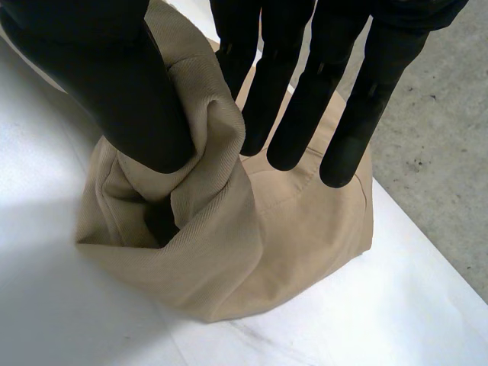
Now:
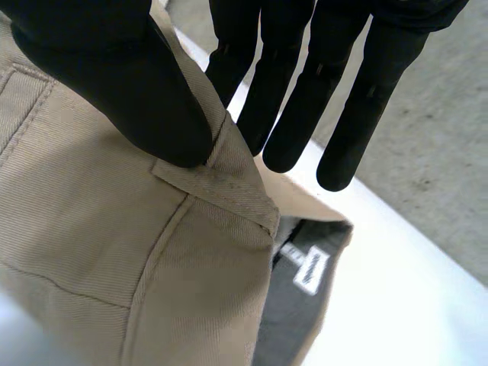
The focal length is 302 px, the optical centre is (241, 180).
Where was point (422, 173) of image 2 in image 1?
[417, 154]
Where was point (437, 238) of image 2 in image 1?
[420, 220]
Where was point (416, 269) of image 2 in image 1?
[389, 238]
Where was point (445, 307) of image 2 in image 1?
[408, 274]
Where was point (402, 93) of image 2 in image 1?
[410, 69]
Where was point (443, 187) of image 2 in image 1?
[435, 170]
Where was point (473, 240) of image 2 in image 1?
[455, 226]
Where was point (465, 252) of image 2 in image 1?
[445, 237]
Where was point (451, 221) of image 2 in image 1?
[437, 205]
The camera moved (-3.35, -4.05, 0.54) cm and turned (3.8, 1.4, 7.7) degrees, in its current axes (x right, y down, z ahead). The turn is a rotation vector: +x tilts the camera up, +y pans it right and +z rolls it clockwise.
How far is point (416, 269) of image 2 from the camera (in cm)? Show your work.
Match in image 1: (389, 238)
Lens distortion: small
With the camera's turn undone = (389, 238) rotated by (-3.8, -1.4, -7.7) degrees = (390, 238)
Disparity in y = 238 - 269 = -31 px
Pixels from centre = 238 - 180 = 58 px
Depth = (focal length * move down - pixels from centre * move ahead) / disparity = (302 * (-4.05) - 58 * 0.54) / (-31) = (-1223.1 - 31.32) / (-31) = -1254.42 / (-31) = 40.5 cm
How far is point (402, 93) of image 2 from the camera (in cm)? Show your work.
Match in image 1: (410, 69)
Lens distortion: small
With the camera's turn undone = (410, 69) rotated by (-3.8, -1.4, -7.7) degrees = (382, 72)
Disparity in y = 72 - 93 = -21 px
Pixels from centre = 72 - 180 = -108 px
Depth = (focal length * move down - pixels from centre * move ahead) / disparity = (302 * (-4.05) - (-108) * 0.54) / (-21) = (-1223.1 - (-58.32)) / (-21) = -1164.78 / (-21) = 55.5 cm
